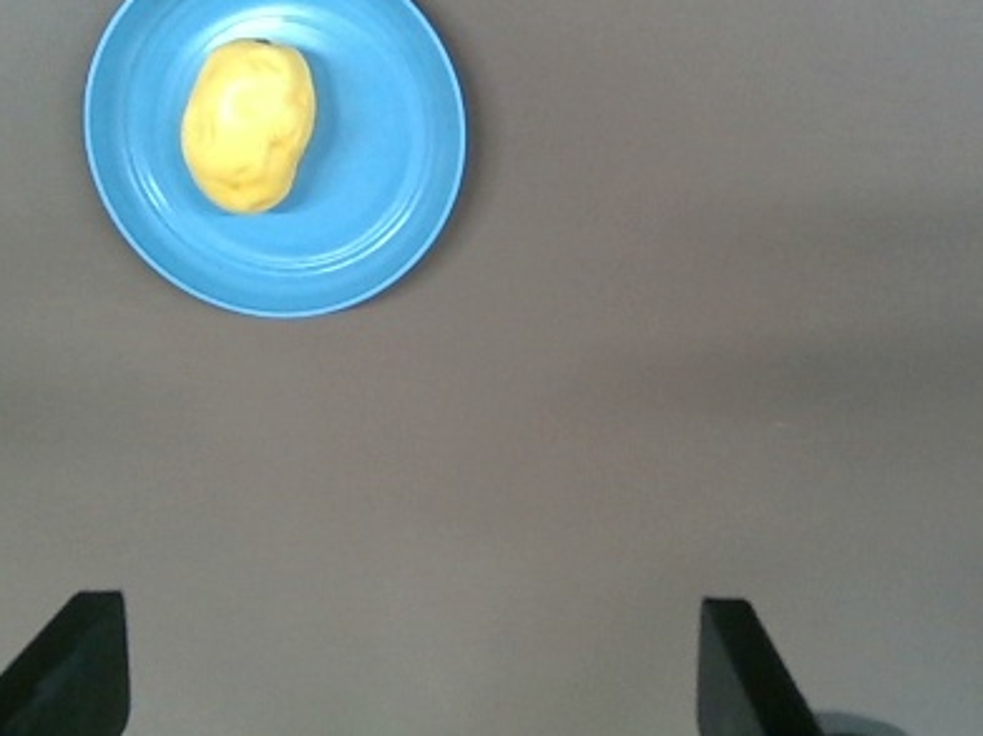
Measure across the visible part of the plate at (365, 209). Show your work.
True size ≈ 20.1 cm
Edge pixels: (86, 126), (463, 126)
Apparent size = 463 − 86 = 377 px
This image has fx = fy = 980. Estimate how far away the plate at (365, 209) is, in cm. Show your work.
Depth = focal length × true size ÷ apparent size = 980 × 20.1 ÷ 377 = 52.2 cm
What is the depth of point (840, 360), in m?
0.569
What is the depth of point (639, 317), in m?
0.562
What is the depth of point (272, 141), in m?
0.486
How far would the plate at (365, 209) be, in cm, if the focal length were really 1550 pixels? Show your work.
Depth = focal length × true size ÷ apparent size = 1550 × 20.1 ÷ 377 = 82.6 cm
